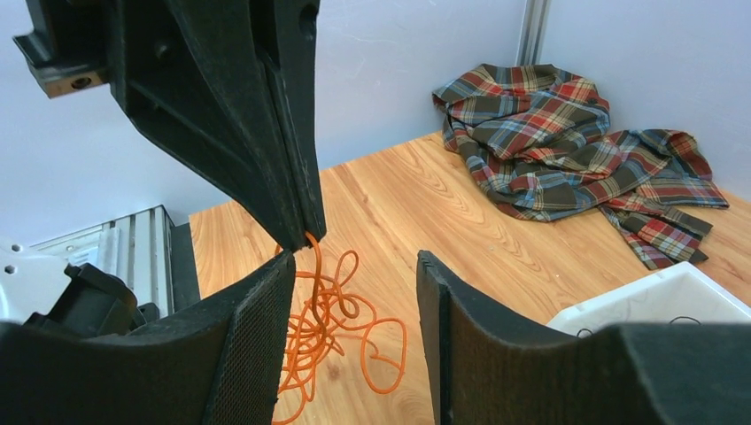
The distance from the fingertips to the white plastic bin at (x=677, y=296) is 36.3 cm.
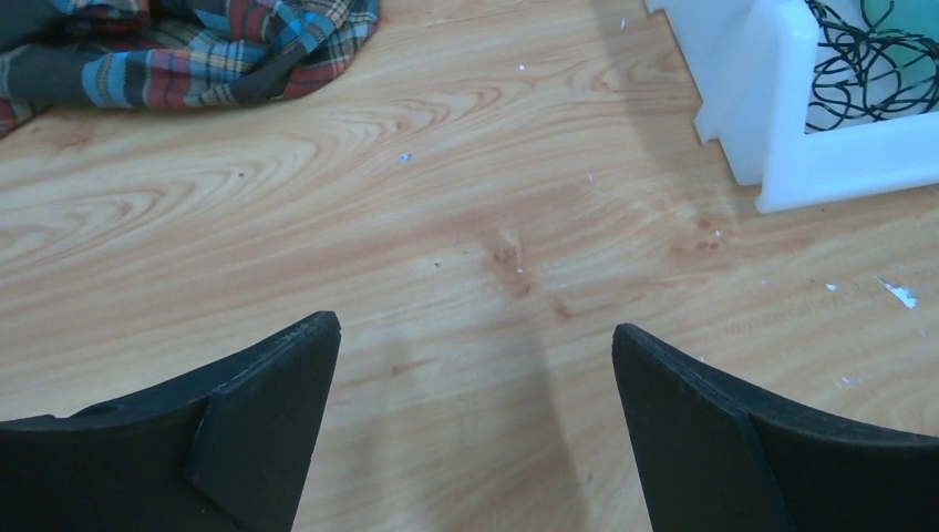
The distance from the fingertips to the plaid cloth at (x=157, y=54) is 22.4 cm.
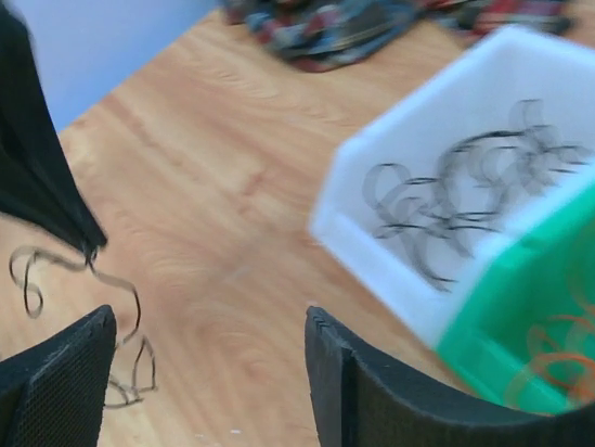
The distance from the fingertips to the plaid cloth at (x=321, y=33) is 43.0 cm.
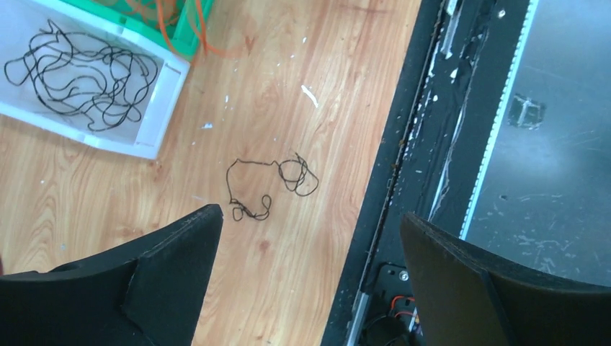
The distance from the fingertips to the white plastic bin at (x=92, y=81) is 36.1 cm.
